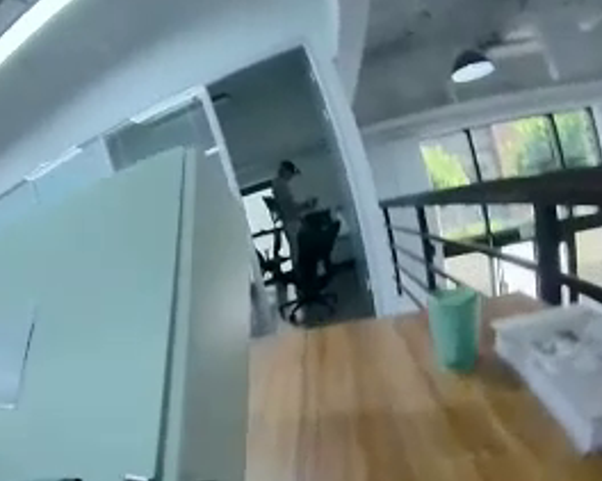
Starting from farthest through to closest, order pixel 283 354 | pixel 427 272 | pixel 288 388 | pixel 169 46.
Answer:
1. pixel 169 46
2. pixel 427 272
3. pixel 283 354
4. pixel 288 388

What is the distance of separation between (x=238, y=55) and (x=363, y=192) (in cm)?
147.9

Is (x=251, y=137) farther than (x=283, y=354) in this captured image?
Yes

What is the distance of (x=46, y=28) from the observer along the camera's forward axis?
251.1cm

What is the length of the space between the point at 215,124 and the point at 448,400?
2870 millimetres

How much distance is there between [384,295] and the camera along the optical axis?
291.1 centimetres

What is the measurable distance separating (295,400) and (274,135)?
481.3 cm

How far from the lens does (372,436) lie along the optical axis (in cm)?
38.8

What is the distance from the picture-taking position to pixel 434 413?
0.415 m

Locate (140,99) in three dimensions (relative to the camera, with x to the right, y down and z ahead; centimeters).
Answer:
(-132.3, -134.6, 285.6)

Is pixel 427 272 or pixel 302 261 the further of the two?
pixel 302 261

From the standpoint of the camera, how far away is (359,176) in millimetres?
2850

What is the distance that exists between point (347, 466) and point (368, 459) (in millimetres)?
25

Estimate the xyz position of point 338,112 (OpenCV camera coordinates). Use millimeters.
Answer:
(322, -974, 2829)

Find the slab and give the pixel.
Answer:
(92, 311)

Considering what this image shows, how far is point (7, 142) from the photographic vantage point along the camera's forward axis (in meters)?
2.926

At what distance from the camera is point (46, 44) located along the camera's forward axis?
2.663m

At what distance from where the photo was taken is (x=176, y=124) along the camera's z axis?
2.913 metres
